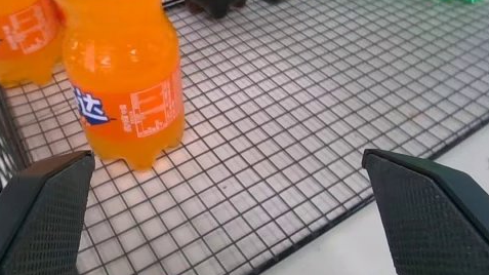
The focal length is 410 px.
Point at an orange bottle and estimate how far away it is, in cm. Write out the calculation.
Position in the image: (120, 48)
Edge pixels: (64, 26), (165, 14)
Size in the image = sqrt((165 - 64)^2 + (26 - 14)^2) = 102 px
Physical size: about 5.0 cm
Depth = focal length * physical size / size in the image = 410 * 5.0 / 102 = 20.1 cm
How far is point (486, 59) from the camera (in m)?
0.315
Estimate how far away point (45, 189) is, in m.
0.077
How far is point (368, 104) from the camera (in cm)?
28.4
